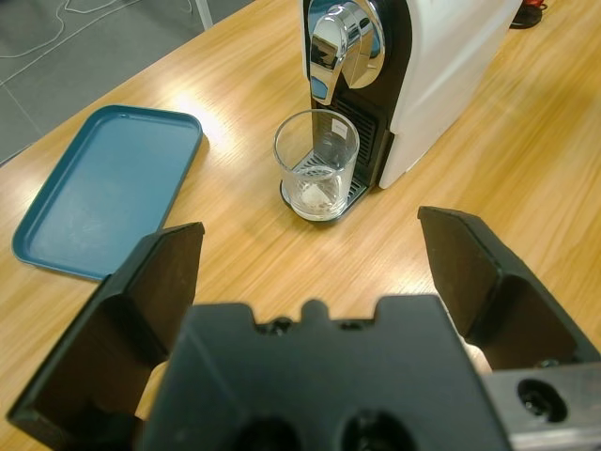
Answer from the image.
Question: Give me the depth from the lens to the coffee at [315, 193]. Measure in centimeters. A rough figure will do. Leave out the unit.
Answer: 25

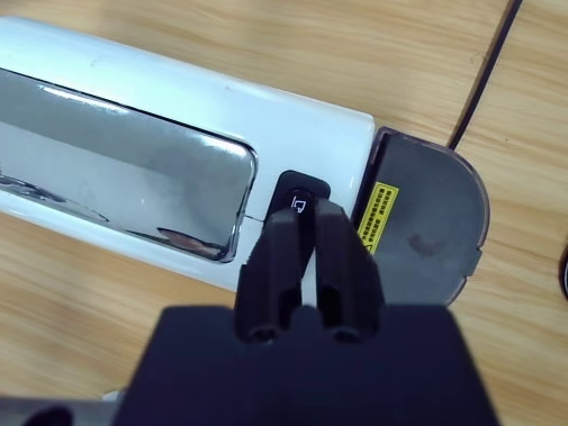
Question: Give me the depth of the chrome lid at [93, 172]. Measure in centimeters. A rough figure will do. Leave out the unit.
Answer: 14

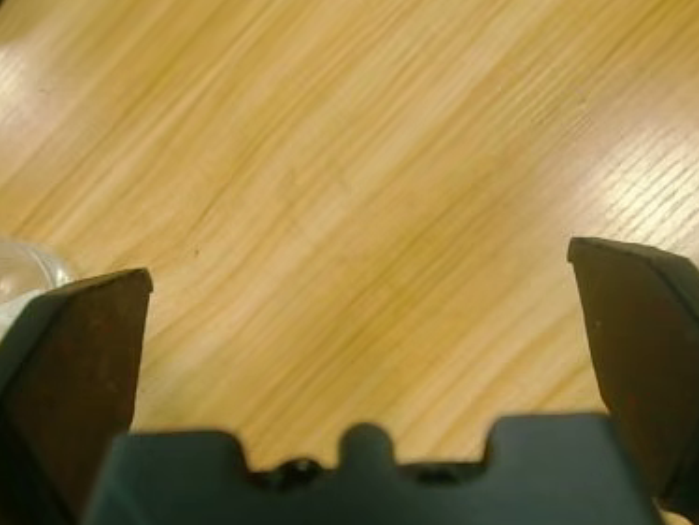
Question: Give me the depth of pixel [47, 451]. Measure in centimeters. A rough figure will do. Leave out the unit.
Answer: 8

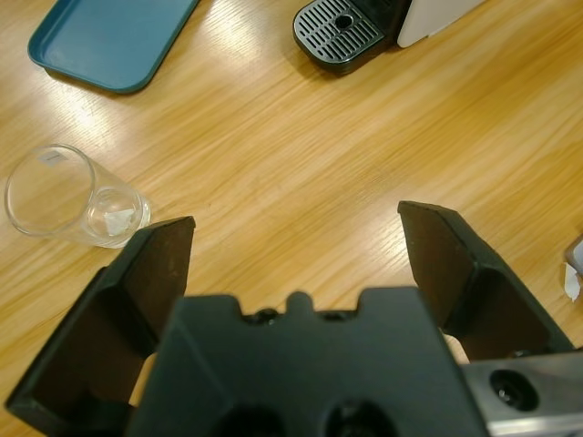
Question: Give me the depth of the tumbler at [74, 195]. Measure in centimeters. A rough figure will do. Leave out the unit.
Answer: 26

